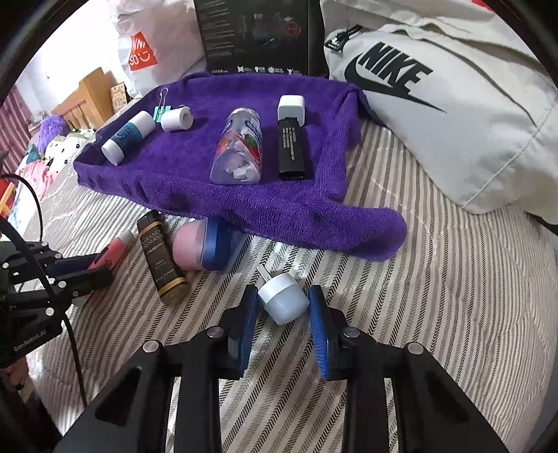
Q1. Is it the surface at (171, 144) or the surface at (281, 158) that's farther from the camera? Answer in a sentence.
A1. Measured from the camera, the farther of the surface at (171, 144) and the surface at (281, 158) is the surface at (171, 144).

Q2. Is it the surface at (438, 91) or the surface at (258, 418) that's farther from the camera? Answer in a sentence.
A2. Measured from the camera, the farther of the surface at (438, 91) and the surface at (258, 418) is the surface at (438, 91).

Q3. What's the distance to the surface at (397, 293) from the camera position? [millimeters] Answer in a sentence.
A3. From the viewpoint of this photo, the surface at (397, 293) is 121 mm away.

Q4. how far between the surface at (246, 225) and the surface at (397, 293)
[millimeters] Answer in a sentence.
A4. Measured in 3D, the distance from the surface at (246, 225) to the surface at (397, 293) is 106 mm.

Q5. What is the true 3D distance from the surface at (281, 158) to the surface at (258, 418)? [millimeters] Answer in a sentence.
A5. The real-world distance between the surface at (281, 158) and the surface at (258, 418) is approximately 181 mm.

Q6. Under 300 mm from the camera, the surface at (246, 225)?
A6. yes

